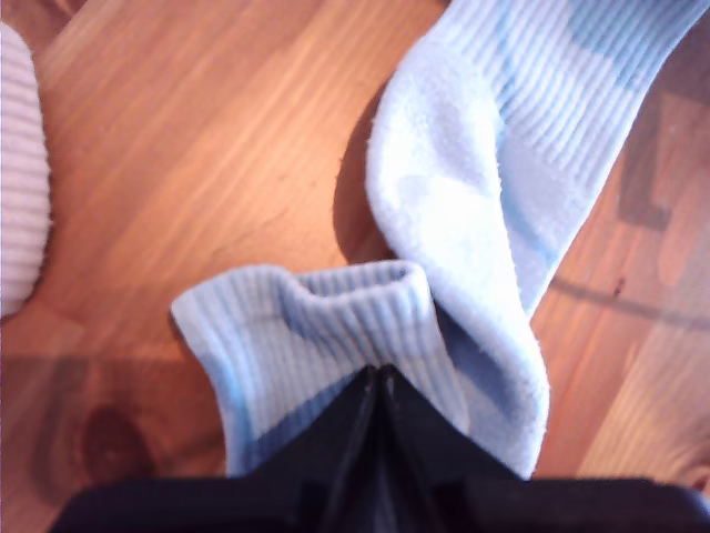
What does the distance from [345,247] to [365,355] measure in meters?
0.033

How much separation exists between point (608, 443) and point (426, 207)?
95 millimetres

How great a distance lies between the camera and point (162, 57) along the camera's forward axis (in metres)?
0.130

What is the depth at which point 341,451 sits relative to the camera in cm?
8.8

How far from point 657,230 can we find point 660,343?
0.036 metres

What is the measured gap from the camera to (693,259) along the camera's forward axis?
16.4 centimetres

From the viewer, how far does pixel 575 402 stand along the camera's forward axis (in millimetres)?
152

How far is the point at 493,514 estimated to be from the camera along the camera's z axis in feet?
0.173

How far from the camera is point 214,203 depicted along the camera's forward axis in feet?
0.430

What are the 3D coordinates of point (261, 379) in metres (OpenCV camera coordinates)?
(-0.024, 0.025, 0.119)

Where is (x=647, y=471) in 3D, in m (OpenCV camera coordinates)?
(0.089, 0.062, 0.157)

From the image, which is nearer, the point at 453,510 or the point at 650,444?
the point at 453,510

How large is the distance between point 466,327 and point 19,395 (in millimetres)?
108

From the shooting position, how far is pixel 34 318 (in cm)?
12.1

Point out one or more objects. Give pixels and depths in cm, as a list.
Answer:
- beige sock (20, 179): 11.1 cm
- blue sock (323, 334): 12.0 cm

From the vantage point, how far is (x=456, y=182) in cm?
13.0

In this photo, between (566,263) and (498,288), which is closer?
(498,288)

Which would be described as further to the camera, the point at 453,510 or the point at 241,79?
the point at 241,79
